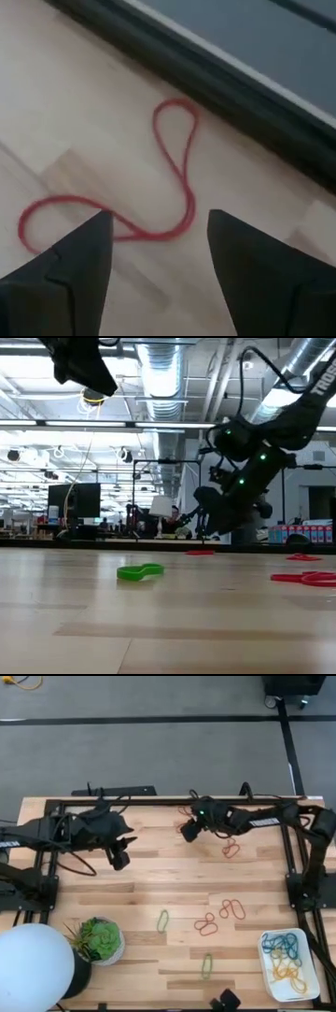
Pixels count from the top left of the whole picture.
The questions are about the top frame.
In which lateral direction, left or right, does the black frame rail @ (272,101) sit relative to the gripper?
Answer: Looks like right.
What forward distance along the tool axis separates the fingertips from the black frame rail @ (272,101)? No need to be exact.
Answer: The black frame rail @ (272,101): 7 cm.
